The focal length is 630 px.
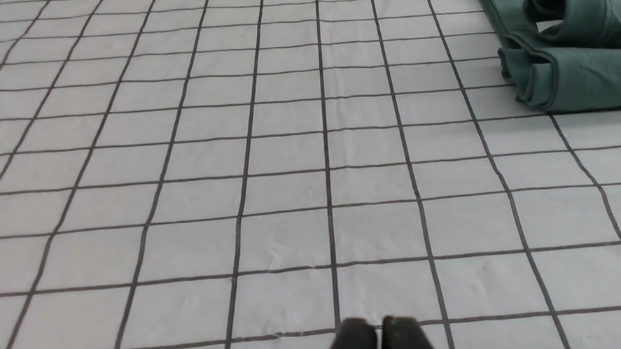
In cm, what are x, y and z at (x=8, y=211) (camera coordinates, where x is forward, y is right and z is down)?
(36.3, -16.5, 2.1)

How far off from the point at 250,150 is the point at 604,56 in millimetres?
221

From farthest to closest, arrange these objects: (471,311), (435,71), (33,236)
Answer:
(435,71) → (33,236) → (471,311)

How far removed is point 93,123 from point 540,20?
1.015 feet

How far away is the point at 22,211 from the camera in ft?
1.187

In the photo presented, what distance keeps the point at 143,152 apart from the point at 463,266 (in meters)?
0.210

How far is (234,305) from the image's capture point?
293 mm

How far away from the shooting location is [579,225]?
0.310 m

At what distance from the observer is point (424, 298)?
28.4 cm

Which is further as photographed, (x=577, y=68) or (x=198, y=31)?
(x=198, y=31)

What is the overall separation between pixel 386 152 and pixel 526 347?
0.155 metres

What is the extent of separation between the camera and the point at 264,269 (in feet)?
1.017

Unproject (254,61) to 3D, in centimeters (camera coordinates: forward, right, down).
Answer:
(48.1, -4.1, -8.4)

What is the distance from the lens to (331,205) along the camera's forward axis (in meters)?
0.344

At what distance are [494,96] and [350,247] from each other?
16.9 centimetres

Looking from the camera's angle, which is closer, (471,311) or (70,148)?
(471,311)

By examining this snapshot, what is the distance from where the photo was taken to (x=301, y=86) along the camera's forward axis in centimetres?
44.8

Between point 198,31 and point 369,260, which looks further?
point 198,31

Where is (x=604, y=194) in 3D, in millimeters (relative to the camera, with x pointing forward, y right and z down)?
(327, 157, 10)

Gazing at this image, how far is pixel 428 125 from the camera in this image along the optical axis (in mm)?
397

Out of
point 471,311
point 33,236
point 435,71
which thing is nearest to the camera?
point 471,311

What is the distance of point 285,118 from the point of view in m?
0.417

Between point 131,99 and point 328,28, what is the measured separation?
6.55 inches
